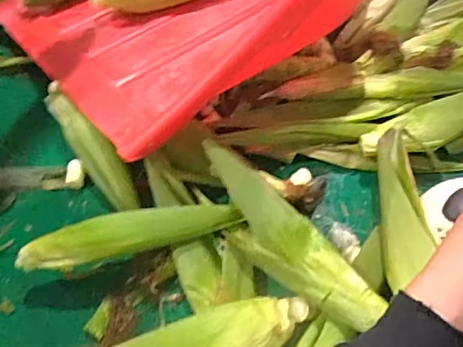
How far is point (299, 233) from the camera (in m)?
0.481
